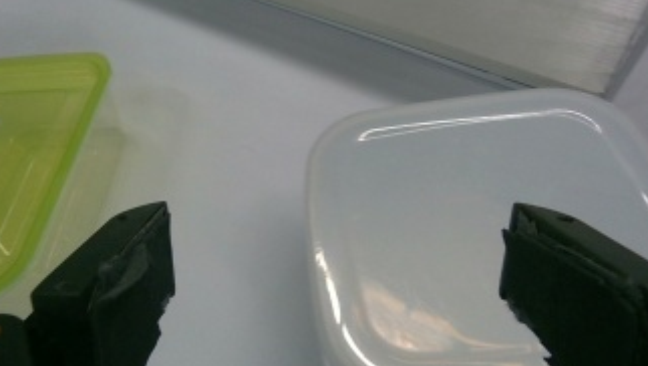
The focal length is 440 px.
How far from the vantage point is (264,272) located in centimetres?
22.0

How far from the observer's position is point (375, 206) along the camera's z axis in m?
0.16

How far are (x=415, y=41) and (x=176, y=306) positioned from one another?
219 mm

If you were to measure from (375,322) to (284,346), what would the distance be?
0.08 meters

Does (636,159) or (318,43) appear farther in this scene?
(318,43)

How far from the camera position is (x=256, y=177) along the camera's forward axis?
0.834ft

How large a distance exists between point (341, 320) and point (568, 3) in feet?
0.89

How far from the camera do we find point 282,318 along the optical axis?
206mm

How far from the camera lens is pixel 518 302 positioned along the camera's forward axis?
9.1cm

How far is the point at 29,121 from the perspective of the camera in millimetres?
246

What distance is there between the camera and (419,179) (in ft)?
0.54

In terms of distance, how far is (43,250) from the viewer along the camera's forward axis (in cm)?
23.3

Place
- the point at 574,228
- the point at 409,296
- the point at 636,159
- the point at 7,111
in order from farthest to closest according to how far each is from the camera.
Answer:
the point at 7,111 > the point at 636,159 > the point at 409,296 > the point at 574,228

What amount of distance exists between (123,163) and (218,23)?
0.460 feet

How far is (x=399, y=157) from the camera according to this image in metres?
0.17

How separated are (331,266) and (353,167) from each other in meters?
0.04

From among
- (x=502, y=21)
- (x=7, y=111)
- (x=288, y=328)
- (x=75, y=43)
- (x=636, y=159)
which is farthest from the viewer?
(x=75, y=43)

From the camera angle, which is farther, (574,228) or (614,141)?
(614,141)

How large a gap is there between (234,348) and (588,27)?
27.8 centimetres

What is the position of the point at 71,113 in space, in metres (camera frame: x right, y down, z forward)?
(-0.136, -0.038, 0.230)

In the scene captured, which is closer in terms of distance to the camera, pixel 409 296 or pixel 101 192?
pixel 409 296

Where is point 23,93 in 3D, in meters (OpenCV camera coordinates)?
(-0.175, -0.052, 0.245)

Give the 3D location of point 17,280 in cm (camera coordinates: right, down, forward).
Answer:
(-13.0, 4.1, 17.5)
